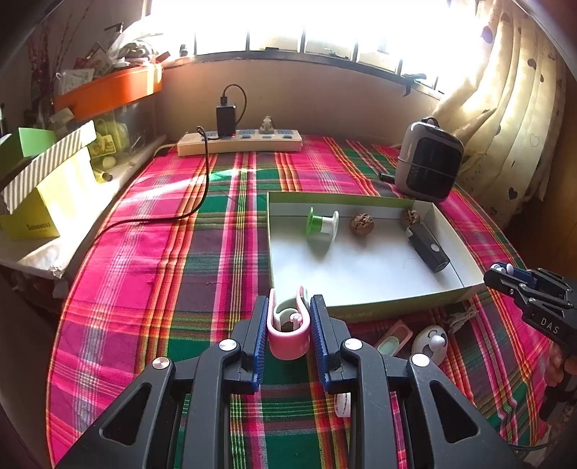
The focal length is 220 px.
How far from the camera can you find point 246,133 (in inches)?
16.69

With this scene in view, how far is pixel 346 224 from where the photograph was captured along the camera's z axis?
271mm

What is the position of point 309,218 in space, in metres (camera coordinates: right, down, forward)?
(0.021, -0.028, 0.231)

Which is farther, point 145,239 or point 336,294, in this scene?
point 145,239

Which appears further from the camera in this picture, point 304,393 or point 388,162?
point 388,162

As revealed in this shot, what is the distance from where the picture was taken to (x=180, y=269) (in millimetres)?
205

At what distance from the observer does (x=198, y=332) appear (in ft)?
0.54

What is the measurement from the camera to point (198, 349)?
0.506ft

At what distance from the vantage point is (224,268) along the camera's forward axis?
0.21 m

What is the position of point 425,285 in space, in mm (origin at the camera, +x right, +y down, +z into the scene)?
(154, 45, 214)

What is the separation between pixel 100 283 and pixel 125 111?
0.39 metres

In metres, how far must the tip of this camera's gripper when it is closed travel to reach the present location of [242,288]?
0.08

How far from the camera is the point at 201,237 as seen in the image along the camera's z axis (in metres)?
0.24

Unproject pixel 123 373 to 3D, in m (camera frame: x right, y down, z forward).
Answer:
(-0.138, 0.107, 0.124)

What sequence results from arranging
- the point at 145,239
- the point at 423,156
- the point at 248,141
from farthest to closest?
1. the point at 248,141
2. the point at 423,156
3. the point at 145,239

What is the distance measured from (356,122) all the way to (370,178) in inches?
10.67

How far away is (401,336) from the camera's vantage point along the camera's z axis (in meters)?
0.15

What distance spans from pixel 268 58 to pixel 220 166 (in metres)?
0.34

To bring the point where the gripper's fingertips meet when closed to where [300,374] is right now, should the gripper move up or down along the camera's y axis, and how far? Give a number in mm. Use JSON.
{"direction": "down", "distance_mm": 64}

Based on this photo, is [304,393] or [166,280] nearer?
[304,393]

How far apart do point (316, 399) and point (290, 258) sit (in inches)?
5.39

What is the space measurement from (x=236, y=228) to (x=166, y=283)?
0.10 m

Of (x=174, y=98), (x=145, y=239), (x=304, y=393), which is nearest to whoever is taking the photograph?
(x=304, y=393)

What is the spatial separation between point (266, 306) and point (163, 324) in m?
0.12

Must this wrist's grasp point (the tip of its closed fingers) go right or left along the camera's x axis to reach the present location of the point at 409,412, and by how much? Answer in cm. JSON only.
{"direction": "right", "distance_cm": 3.9}

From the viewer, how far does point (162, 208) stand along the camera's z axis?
0.27 meters

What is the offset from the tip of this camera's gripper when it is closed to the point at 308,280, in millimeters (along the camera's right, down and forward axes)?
(19, -2, 78)
